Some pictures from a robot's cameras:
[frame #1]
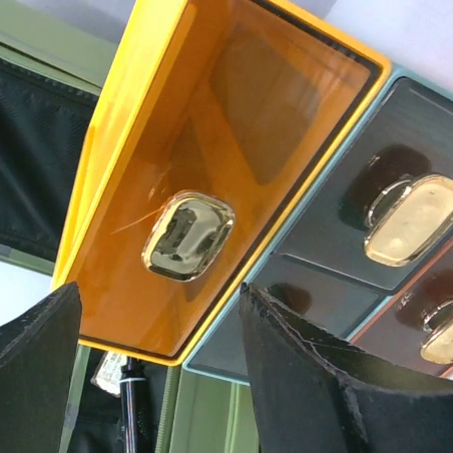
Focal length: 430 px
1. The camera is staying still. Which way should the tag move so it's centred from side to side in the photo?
right
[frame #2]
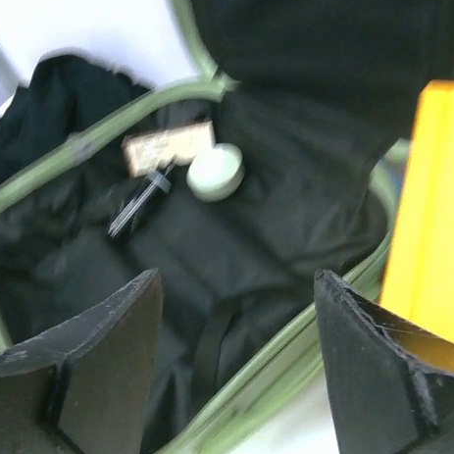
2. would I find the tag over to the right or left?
left
